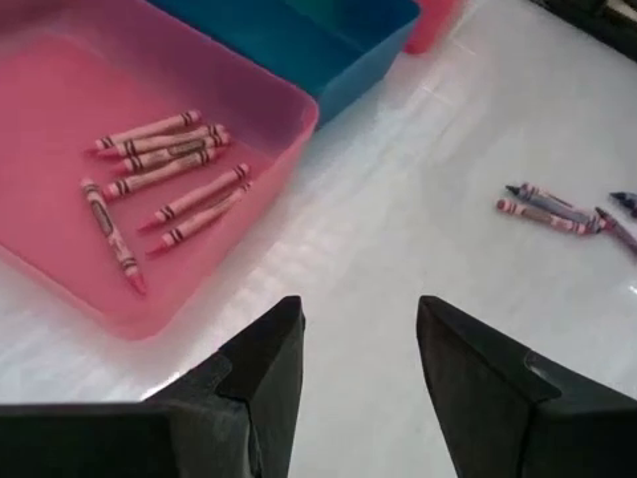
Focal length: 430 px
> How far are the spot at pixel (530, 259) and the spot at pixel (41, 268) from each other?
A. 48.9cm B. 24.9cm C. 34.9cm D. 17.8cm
C.
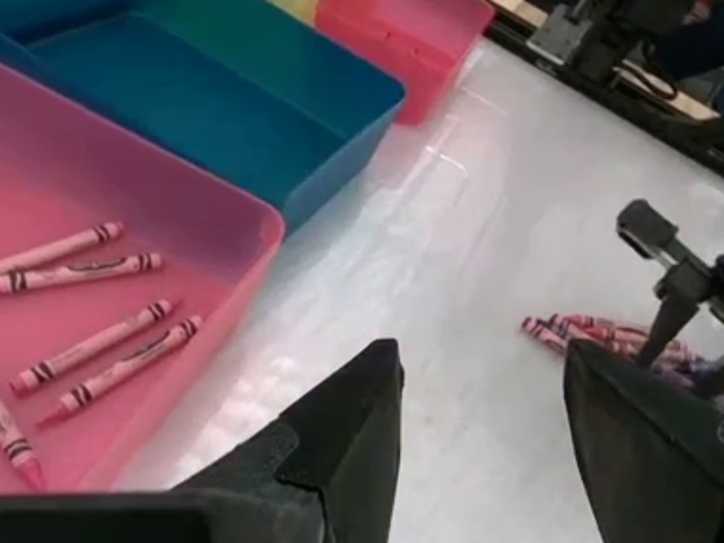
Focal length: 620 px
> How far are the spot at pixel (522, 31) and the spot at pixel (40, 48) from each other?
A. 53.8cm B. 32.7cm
A.
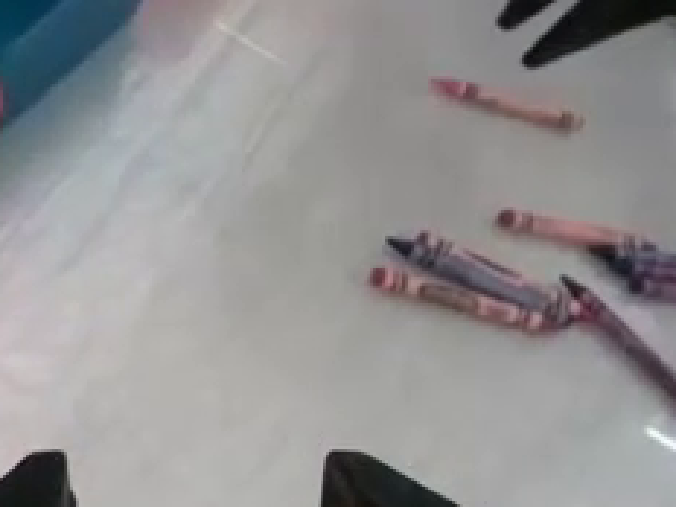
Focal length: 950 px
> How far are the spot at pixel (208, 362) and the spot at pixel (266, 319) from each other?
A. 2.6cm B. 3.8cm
B.
